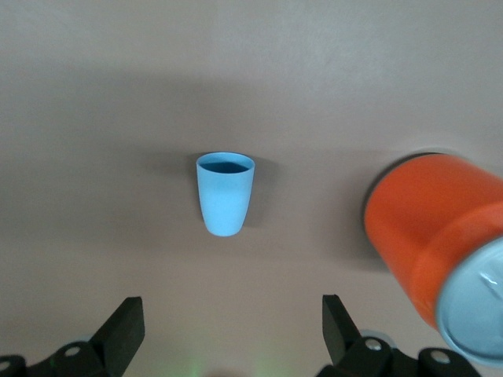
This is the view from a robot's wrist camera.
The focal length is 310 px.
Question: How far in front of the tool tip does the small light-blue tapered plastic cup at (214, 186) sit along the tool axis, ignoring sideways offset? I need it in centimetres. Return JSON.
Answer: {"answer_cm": 23.7}

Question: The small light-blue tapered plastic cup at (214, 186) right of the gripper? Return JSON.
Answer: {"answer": false}

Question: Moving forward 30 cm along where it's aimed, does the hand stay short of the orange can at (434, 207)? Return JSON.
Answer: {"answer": false}

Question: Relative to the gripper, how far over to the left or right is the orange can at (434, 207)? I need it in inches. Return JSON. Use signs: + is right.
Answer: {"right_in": 8.2}

